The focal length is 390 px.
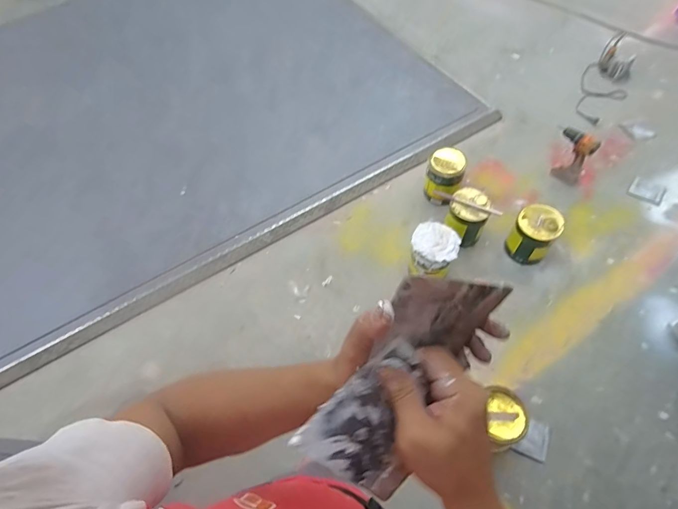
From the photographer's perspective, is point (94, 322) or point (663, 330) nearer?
point (663, 330)

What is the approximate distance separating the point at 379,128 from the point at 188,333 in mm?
1397

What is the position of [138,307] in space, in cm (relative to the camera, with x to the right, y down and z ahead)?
(-85.3, 22.4, 164.2)

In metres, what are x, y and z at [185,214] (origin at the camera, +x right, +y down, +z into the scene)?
(-0.732, -0.189, 1.844)

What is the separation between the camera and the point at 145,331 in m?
1.617

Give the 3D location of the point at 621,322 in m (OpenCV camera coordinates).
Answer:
(1.073, 0.259, 1.468)

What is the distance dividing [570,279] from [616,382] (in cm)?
41.9

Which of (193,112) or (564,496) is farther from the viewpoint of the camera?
(193,112)

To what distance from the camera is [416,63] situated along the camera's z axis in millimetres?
2393

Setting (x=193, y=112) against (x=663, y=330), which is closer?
(x=663, y=330)

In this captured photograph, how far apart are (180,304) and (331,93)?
4.689ft

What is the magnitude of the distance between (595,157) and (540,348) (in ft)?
3.664

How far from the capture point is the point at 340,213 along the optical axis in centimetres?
183.6

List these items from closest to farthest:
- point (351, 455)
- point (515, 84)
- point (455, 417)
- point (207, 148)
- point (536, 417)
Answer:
point (455, 417) → point (351, 455) → point (536, 417) → point (207, 148) → point (515, 84)

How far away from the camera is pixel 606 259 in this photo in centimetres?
164.4

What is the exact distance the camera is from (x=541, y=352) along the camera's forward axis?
4.775 ft

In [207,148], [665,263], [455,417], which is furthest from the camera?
[207,148]

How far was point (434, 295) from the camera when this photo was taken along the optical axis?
27.1 cm

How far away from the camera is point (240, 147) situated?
1.939m

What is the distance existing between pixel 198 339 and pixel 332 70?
1723 mm

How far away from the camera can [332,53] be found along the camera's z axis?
244.4 centimetres

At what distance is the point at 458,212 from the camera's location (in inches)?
60.50

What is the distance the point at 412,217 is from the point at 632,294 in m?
0.931
